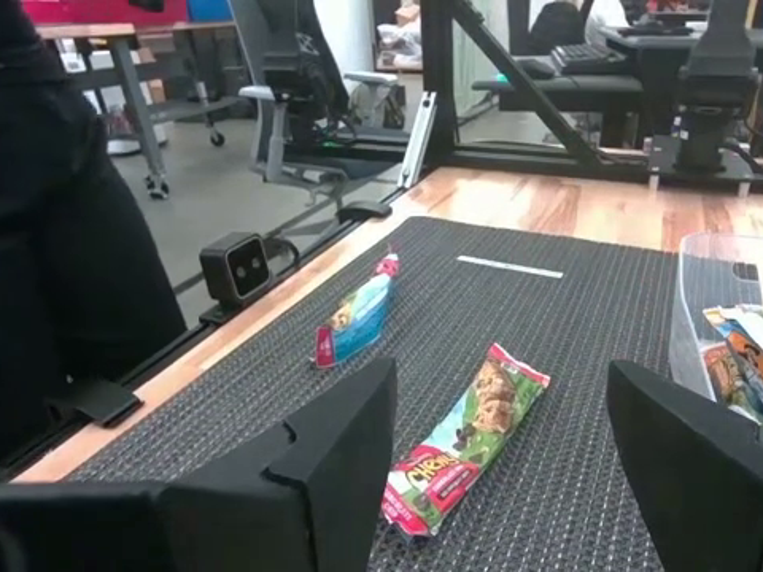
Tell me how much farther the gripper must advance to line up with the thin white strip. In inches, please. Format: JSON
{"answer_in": 15.2}
